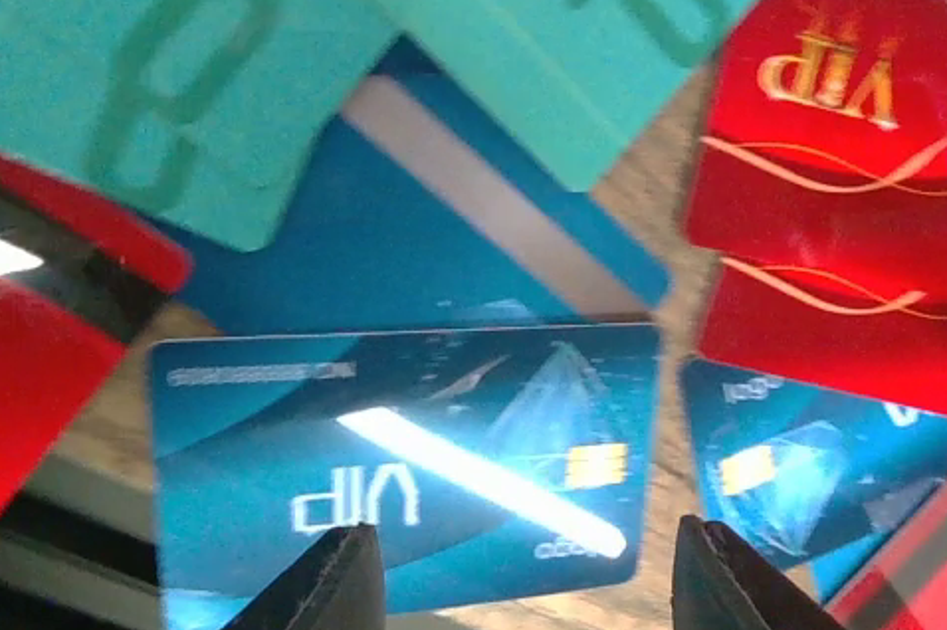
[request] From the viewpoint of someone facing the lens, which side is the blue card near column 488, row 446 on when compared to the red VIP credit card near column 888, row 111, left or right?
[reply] right
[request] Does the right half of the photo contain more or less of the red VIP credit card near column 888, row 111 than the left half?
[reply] more
